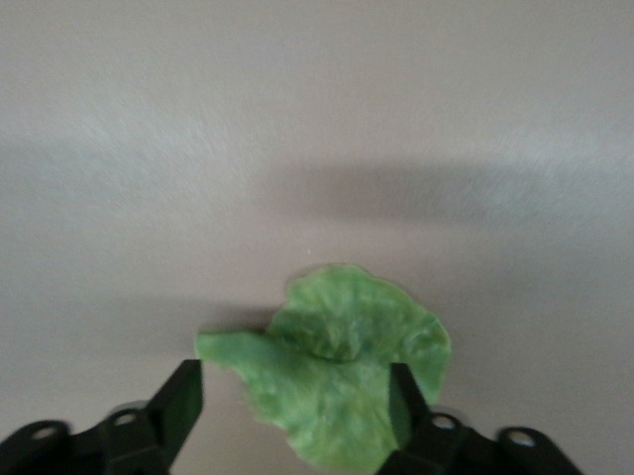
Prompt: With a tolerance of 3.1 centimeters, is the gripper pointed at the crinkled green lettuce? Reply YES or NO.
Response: YES

